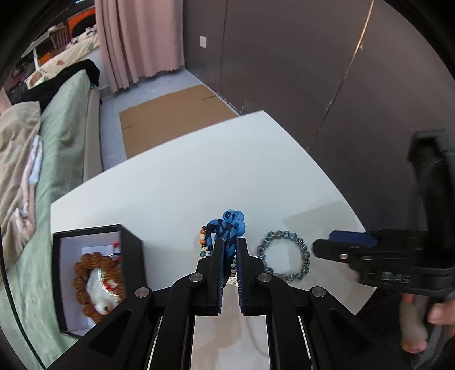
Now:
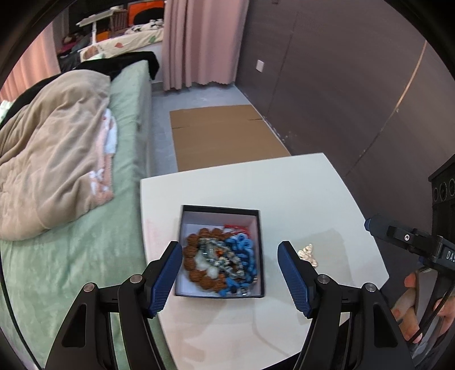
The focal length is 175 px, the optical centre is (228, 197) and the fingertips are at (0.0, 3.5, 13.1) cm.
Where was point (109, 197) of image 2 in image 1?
[31, 231]
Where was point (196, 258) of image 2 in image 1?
[86, 290]
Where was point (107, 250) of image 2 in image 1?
[37, 284]
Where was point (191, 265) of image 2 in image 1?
[83, 299]
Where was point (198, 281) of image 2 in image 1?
[90, 316]
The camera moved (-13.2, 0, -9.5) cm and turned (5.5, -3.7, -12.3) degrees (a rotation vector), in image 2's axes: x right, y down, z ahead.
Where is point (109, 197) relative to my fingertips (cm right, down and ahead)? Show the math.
In image 1: (31, 231)
Lens distortion: too large to triangulate
Depth by eye ≈ 26.5 cm
Right of the camera ≈ -21.8 cm
Down from the camera ≈ 0.0 cm
From the fingertips = (right, down, depth) − fingertips = (-21.8, 0.0, 26.5) − (0.0, 3.5, 13.1) = (-21.8, -3.5, 13.4) cm
Would closing now pinch that exact spot? no
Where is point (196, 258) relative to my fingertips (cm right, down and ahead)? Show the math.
In image 1: (86, 290)
Lens distortion: too large to triangulate
Depth by eye ≈ 22.9 cm
Right of the camera ≈ -4.5 cm
Down from the camera ≈ 8.3 cm
From the fingertips = (right, down, depth) − fingertips = (-4.5, 8.3, 22.9) − (0.0, 3.5, 13.1) = (-4.5, 4.8, 9.8) cm
Would closing now pinch that exact spot? no
